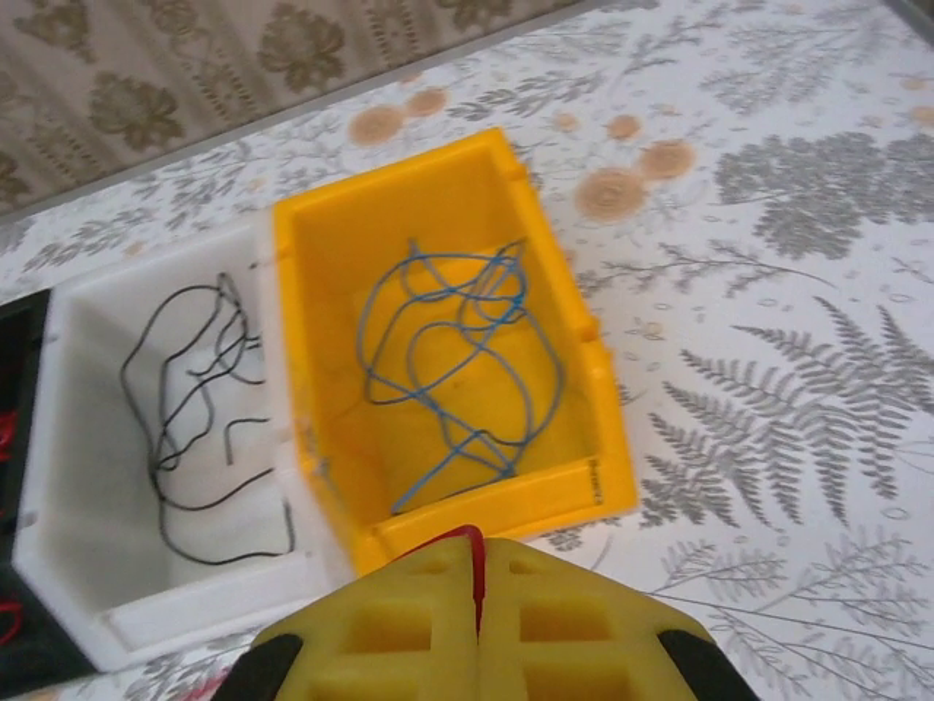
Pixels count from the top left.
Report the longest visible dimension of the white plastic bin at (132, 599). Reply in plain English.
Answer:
At full length, the white plastic bin at (132, 599) measures close to 0.182 m.
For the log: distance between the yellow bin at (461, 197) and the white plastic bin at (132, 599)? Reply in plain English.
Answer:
The white plastic bin at (132, 599) lies at a distance from the yellow bin at (461, 197) of about 0.245 m.
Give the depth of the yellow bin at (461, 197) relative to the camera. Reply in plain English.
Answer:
Relative to the camera, the yellow bin at (461, 197) sits at a depth of 0.292 m.
